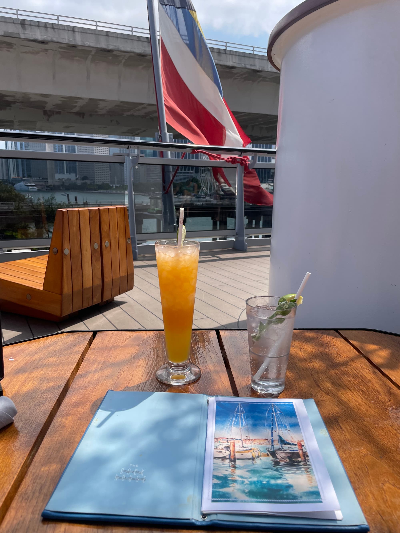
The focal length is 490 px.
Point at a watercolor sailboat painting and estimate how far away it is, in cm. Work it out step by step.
Pixel: (264, 458)
Edge pixels: (208, 420), (337, 509)
Apparent size = √((337 - 208)² + (509 - 420)²) = 157 px
True size ≈ 18.9 cm
Depth = focal length · true size / apparent size = 490 · 18.9 / 157 = 59.0 cm
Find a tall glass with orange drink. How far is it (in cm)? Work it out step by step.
Pixel: (177, 307)
Edge pixels: (175, 240), (177, 384)
Apparent size = √((177 - 175)² + (384 - 240)²) = 144 px
True size ≈ 22.8 cm
Depth = focal length · true size / apparent size = 490 · 22.8 / 144 = 77.6 cm
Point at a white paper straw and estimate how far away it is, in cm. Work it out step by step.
Pixel: (280, 339)
Edge pixels: (257, 380), (309, 273)
Apparent size = √((309 - 257)² + (380 - 273)²) = 119 px
True size ≈ 17.9 cm
Depth = focal length · true size / apparent size = 490 · 17.9 / 119 = 73.7 cm
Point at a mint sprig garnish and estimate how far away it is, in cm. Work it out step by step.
Pixel: (275, 316)
Edge pixels: (253, 339), (295, 298)
Apparent size = √((295 - 253)² + (339 - 298)²) = 59 px
True size ≈ 8.6 cm
Depth = focal length · true size / apparent size = 490 · 8.6 / 59 = 71.4 cm
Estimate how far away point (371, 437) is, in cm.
64.0
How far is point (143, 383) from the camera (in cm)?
77.1
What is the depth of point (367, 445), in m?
0.625
